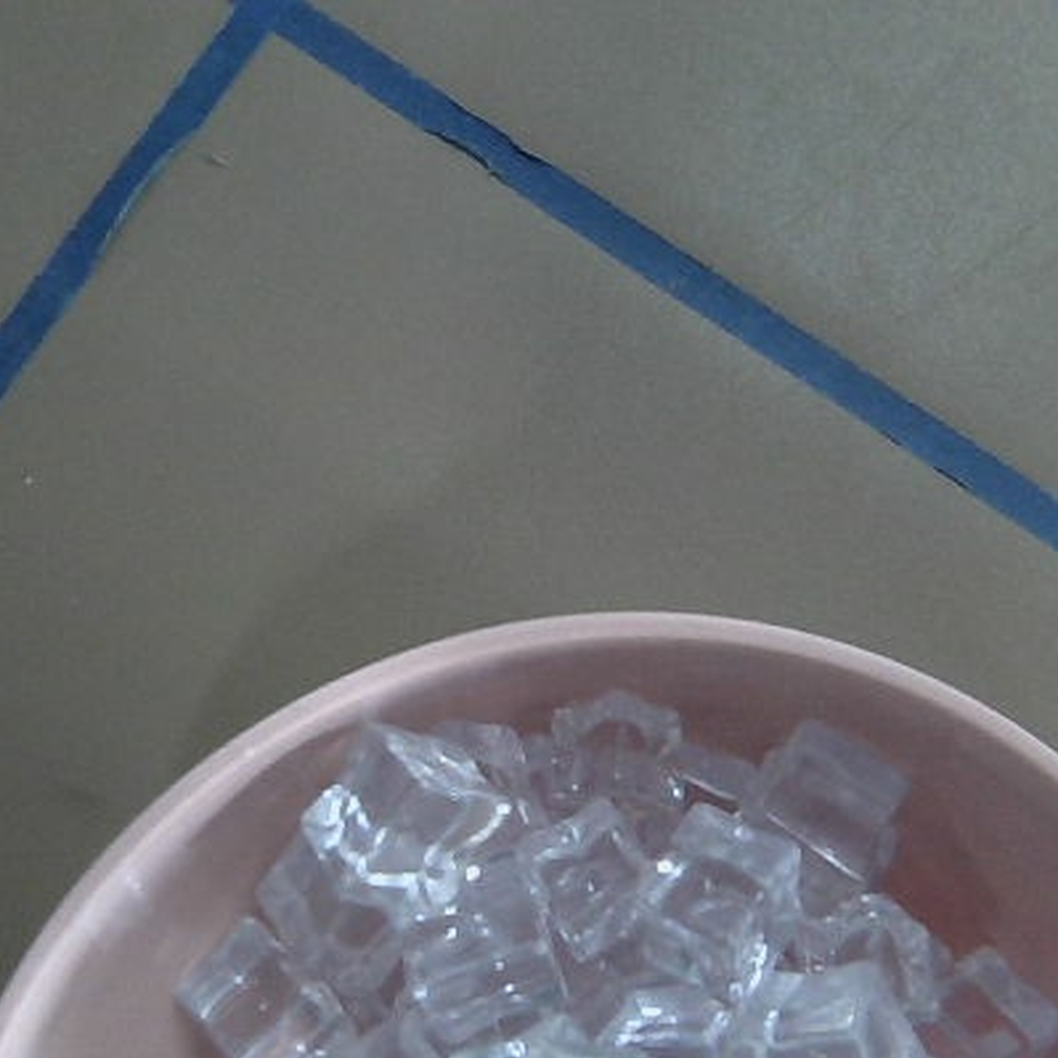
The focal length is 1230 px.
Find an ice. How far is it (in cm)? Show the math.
Pixel: (271, 1019)
Opposite edges: (224, 1051), (299, 976)
Size in the image = √((299 − 224)² + (1051 − 976)²) = 106 px
Real size ≈ 1.9 cm
Depth = focal length × real size ÷ size in the image = 1230 × 1.9 ÷ 106 = 22.0 cm
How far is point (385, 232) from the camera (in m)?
0.28
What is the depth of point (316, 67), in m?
0.28
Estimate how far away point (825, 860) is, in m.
0.21
